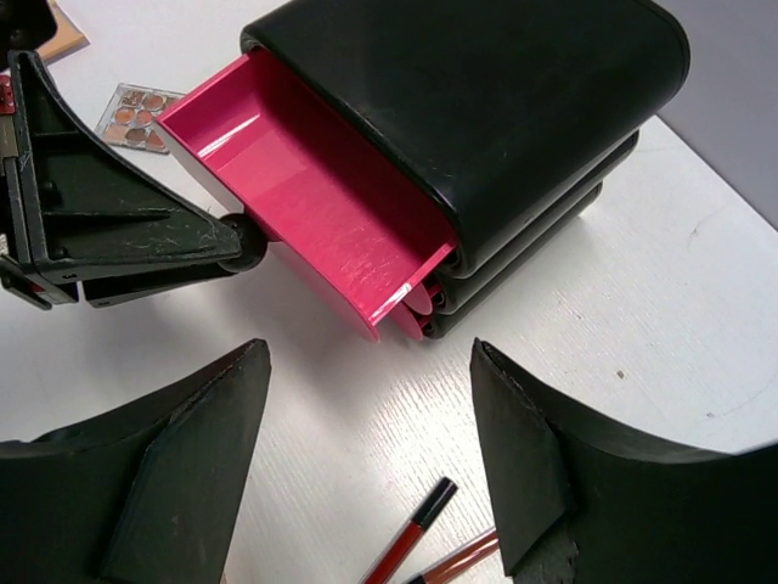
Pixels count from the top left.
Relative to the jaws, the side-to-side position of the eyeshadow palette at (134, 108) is 247mm to the left.
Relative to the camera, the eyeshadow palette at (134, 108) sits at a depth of 464mm.
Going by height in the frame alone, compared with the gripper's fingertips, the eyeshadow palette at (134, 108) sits higher.
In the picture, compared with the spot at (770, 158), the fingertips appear lower.
